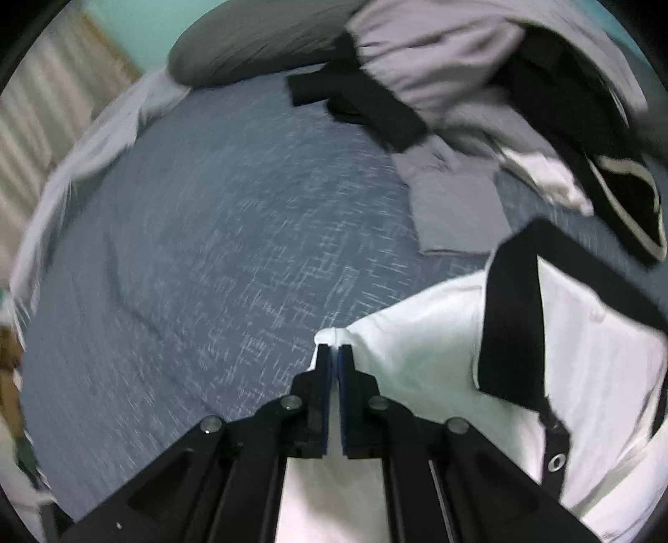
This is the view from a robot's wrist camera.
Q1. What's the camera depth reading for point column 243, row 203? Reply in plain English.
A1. That's 23.9 centimeters.

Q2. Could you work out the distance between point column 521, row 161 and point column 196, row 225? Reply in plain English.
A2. Roughly 33.1 centimeters.

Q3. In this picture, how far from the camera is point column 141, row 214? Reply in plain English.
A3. Approximately 30.6 centimeters.

